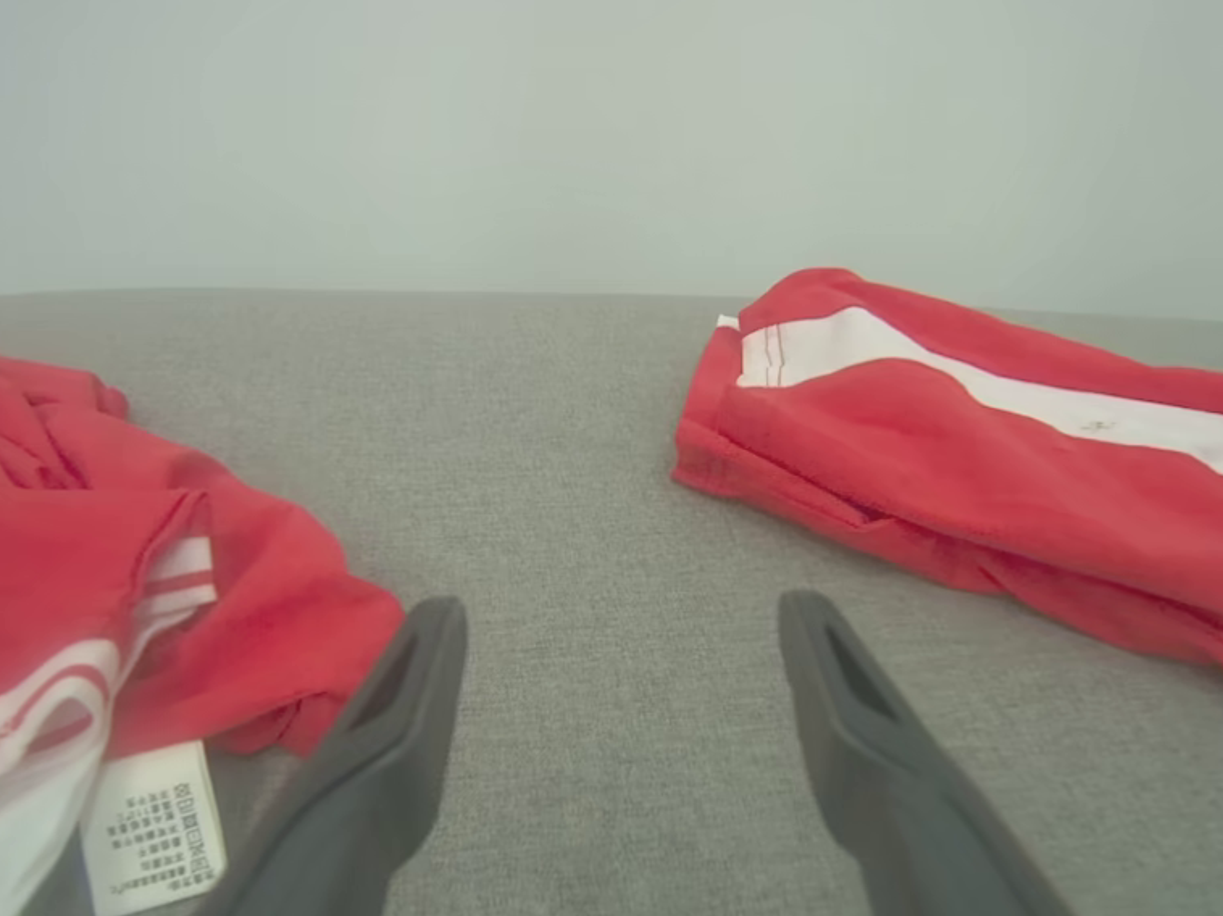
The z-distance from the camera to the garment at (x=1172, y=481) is 27 cm.
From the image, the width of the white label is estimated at 3 cm.
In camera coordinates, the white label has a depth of 16 cm.
